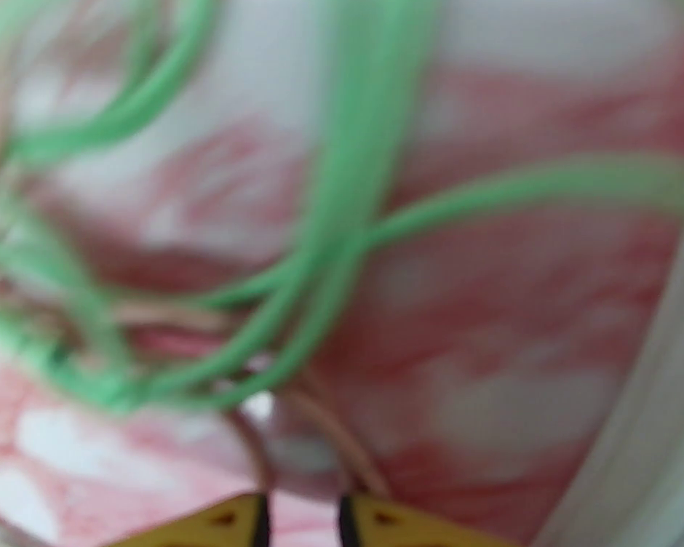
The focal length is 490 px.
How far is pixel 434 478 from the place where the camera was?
0.290ft

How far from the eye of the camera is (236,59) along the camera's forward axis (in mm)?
77

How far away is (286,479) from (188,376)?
3.1 centimetres

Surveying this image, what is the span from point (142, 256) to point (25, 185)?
40 millimetres

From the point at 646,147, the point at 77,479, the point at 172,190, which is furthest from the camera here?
the point at 77,479

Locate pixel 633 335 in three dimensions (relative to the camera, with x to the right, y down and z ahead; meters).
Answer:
(0.051, 0.011, 0.072)

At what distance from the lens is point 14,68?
89 mm

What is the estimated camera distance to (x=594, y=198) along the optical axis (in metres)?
0.069

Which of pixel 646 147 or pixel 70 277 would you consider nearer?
pixel 646 147

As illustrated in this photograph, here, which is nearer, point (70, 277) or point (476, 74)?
point (476, 74)

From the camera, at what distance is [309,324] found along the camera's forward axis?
85 mm

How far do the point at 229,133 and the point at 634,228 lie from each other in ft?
0.232

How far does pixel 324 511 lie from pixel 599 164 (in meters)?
0.088

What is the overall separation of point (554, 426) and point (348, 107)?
6.7 cm

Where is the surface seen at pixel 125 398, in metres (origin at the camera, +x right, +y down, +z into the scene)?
(-0.045, 0.026, 0.092)

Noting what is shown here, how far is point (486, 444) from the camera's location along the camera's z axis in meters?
0.084

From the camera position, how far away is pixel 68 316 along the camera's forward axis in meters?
0.099

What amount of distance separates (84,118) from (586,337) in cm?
10.6

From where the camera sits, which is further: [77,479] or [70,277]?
[77,479]

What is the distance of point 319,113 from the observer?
0.251 feet

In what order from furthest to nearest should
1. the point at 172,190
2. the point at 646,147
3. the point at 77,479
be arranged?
the point at 77,479 > the point at 172,190 > the point at 646,147

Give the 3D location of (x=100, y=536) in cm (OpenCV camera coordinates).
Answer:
(-7.7, 8.6, 12.5)

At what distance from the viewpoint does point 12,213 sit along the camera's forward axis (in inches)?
3.89
